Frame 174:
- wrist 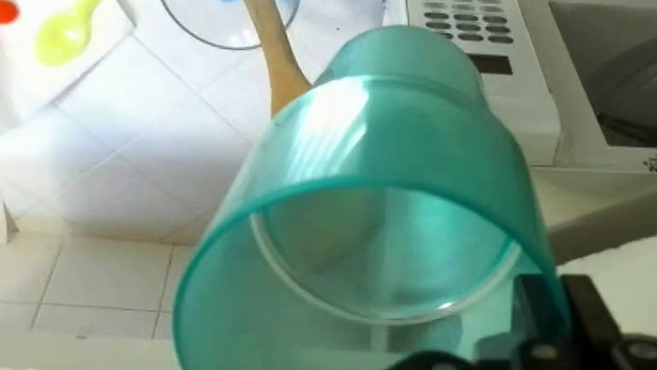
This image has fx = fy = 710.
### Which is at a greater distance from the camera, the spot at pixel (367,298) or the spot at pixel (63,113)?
the spot at pixel (63,113)

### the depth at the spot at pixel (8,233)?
78 centimeters

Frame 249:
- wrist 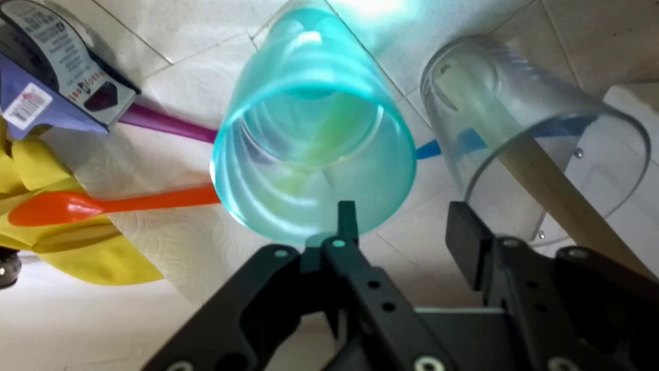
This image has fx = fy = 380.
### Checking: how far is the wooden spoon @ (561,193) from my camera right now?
20 centimeters

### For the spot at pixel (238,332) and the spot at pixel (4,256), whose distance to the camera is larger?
the spot at pixel (4,256)

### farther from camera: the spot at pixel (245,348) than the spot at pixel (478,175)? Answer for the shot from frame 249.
no

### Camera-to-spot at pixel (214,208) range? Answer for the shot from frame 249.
34 centimeters

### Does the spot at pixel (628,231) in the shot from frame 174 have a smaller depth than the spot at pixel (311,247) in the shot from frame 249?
no

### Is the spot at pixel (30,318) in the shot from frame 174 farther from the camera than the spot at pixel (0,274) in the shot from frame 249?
yes

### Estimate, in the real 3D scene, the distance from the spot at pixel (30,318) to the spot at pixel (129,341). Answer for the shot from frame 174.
41 centimeters

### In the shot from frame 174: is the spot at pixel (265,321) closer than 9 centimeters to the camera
no

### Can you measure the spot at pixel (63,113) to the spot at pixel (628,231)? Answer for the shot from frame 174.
51 centimeters

